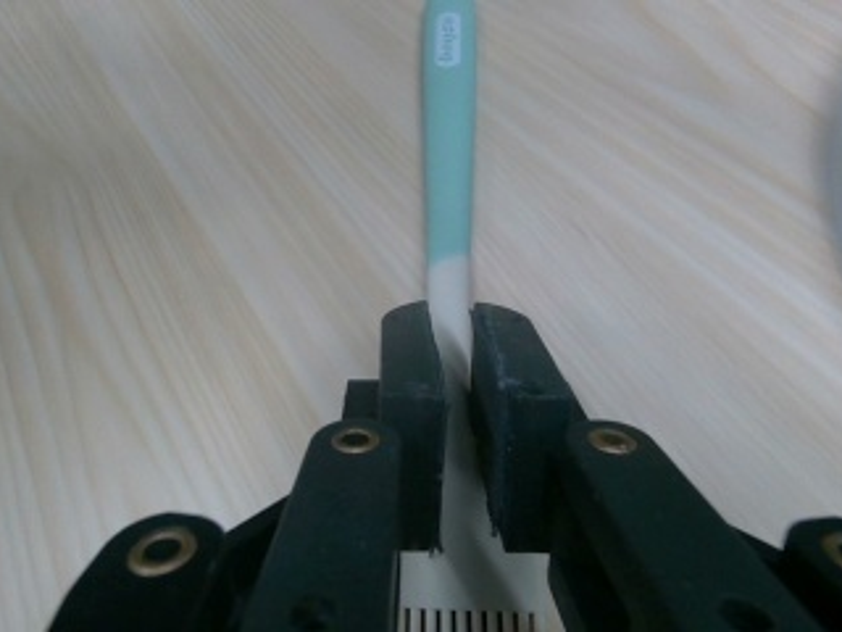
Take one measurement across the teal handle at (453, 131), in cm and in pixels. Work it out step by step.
Actual size: about 1.2 cm
Edge pixels: (424, 131), (472, 131)
Size in the image = 472 - 424 = 48 px
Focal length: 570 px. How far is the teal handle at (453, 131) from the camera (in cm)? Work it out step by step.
Distance from the camera = focal length * actual size / size in the image = 570 * 1.2 / 48 = 14.2 cm
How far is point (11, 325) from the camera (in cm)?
13.5
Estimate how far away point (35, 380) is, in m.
0.127
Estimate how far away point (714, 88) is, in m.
0.152
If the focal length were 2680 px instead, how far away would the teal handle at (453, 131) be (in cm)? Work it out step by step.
Distance from the camera = focal length * actual size / size in the image = 2680 * 1.2 / 48 = 67.0 cm
